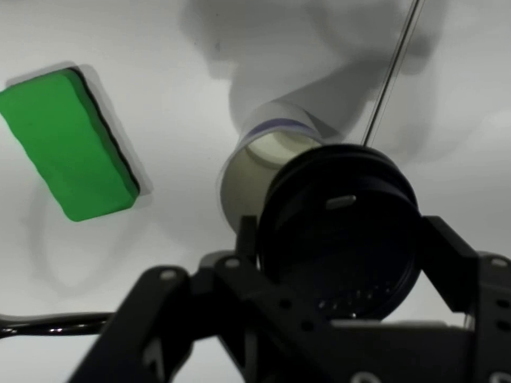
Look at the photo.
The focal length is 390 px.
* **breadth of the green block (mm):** 56
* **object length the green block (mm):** 103
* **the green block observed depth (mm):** 267
